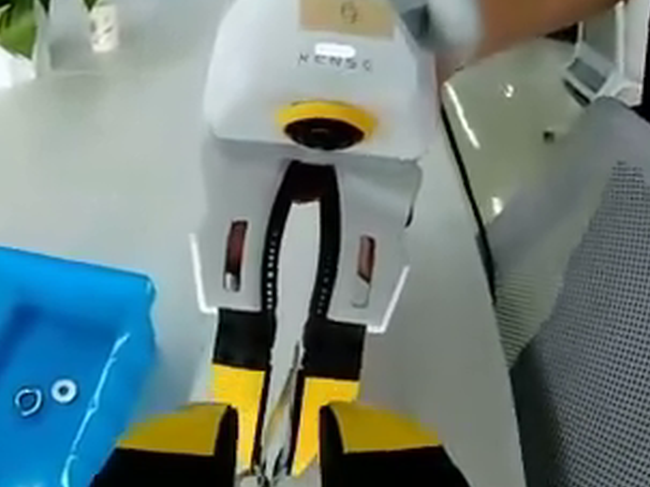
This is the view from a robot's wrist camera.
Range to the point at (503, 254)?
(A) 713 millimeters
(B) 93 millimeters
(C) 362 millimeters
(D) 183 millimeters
C
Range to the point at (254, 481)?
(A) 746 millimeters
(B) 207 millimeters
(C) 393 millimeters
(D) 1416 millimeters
B
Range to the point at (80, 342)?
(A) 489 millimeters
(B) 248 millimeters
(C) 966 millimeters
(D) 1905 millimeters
B
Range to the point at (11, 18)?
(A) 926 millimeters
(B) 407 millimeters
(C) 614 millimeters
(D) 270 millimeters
B
